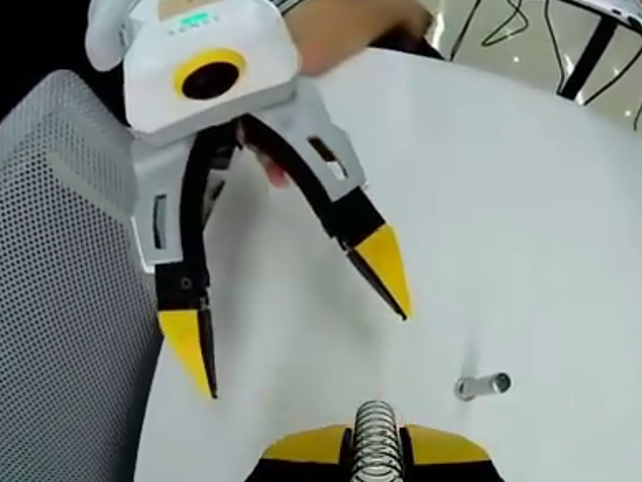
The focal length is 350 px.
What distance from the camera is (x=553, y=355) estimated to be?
0.681ft

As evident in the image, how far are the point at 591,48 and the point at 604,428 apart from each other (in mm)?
659

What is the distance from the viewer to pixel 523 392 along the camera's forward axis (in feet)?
0.649

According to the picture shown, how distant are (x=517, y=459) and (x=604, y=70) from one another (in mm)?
2447

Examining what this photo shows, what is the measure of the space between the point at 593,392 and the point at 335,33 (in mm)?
434

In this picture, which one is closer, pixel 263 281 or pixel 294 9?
pixel 263 281

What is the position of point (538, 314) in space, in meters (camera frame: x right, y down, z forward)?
(0.165, 0.053, 0.224)

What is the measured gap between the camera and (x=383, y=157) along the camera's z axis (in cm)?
30.2

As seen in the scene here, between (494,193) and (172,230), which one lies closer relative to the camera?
(172,230)

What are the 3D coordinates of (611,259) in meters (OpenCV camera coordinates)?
(0.265, 0.010, 0.240)

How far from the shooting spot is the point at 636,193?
0.275 meters

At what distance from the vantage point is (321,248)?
262 mm

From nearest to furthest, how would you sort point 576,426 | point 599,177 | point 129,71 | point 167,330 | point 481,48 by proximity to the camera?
point 129,71, point 167,330, point 576,426, point 599,177, point 481,48

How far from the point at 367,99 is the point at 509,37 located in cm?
174.5

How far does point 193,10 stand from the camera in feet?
0.309

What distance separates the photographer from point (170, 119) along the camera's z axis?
0.126m

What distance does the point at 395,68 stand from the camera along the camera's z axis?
1.209 ft

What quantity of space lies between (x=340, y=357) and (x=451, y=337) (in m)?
0.078

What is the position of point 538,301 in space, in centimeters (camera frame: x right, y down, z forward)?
(16.7, 4.4, 22.9)

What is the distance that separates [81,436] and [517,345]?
0.330m

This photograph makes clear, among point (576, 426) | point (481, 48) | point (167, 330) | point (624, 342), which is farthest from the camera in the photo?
point (481, 48)

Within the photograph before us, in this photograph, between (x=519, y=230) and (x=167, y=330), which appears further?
(x=519, y=230)

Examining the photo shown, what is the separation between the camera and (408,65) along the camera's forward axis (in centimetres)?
37.2
